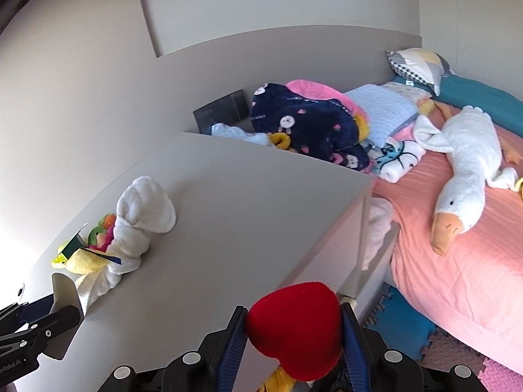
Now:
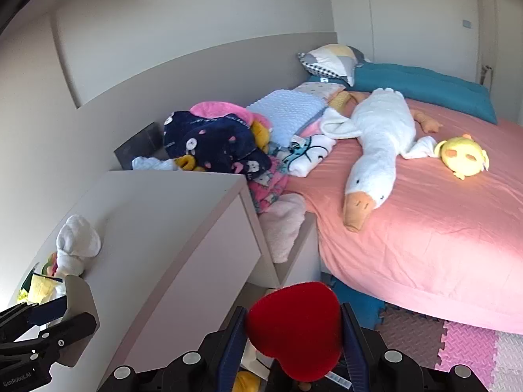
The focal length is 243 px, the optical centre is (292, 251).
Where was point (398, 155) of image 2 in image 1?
[485, 182]
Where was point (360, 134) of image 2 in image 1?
[452, 151]
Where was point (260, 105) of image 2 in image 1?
[354, 96]
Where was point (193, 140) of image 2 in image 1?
[290, 119]
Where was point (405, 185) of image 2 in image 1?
[489, 216]
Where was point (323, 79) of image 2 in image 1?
[408, 82]
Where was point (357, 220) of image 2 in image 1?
[444, 243]
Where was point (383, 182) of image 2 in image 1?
[474, 210]
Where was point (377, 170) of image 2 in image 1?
[471, 195]
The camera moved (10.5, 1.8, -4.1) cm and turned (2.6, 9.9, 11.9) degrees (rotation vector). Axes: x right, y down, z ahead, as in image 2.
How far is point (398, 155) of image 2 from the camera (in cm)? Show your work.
Match in image 1: (485, 182)
Lens distortion: too large to triangulate
Depth ≈ 79.3 cm
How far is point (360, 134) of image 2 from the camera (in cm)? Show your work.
Match in image 1: (452, 151)
Lens distortion: too large to triangulate
Depth ≈ 80.3 cm
